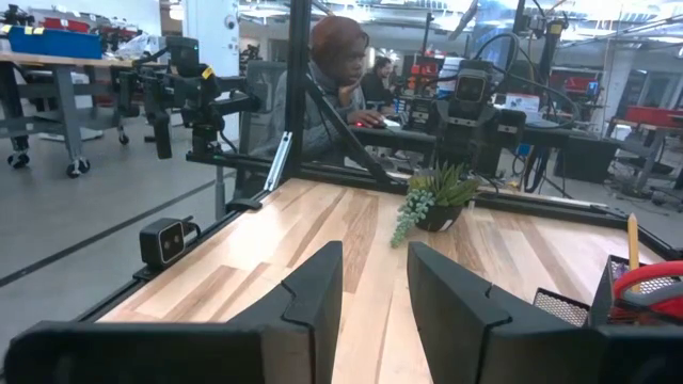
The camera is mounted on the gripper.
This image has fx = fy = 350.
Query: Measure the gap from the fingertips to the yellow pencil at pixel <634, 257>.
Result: 36.3 centimetres
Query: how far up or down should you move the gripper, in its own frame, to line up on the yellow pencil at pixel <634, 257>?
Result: 12.2 centimetres down
